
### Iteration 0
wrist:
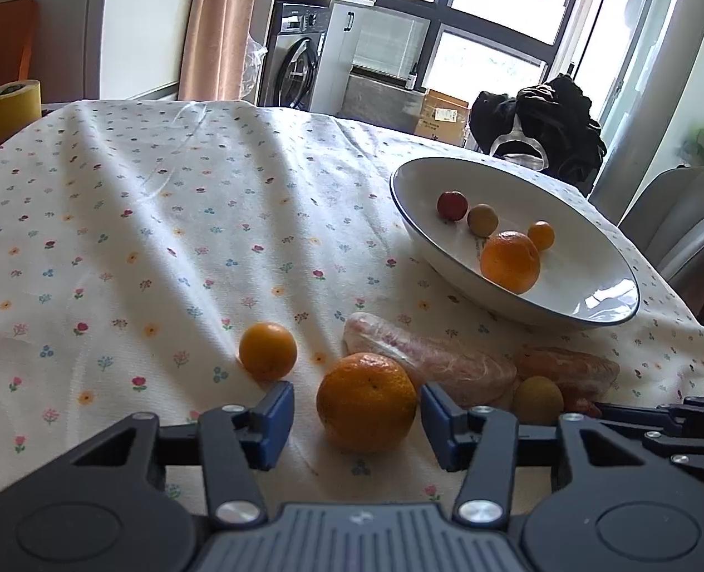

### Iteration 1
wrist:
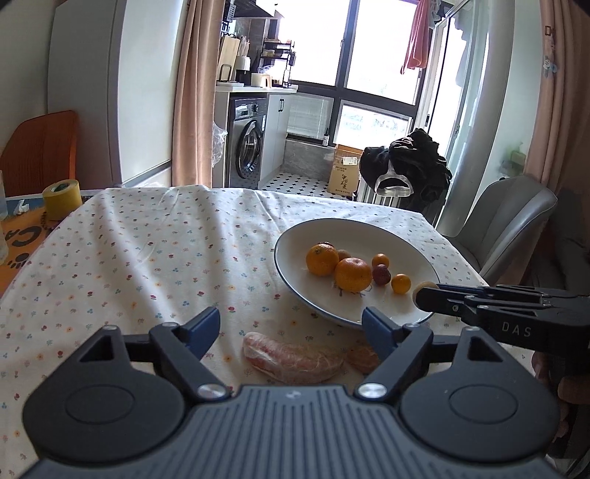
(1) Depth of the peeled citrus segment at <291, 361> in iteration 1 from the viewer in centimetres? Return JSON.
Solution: {"estimate_cm": 21.5}
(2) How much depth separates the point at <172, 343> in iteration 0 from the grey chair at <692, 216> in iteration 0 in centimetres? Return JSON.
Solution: {"estimate_cm": 67.8}
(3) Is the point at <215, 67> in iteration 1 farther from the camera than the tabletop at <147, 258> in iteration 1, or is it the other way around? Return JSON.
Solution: {"estimate": "point at <215, 67> in iteration 1"}
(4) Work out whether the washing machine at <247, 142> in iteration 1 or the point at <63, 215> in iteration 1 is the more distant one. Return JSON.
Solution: {"estimate": "washing machine at <247, 142> in iteration 1"}
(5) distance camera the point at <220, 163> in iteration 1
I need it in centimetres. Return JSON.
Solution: {"estimate_cm": 161.4}
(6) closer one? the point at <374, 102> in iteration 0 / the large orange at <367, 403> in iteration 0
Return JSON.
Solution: {"estimate": "large orange at <367, 403> in iteration 0"}
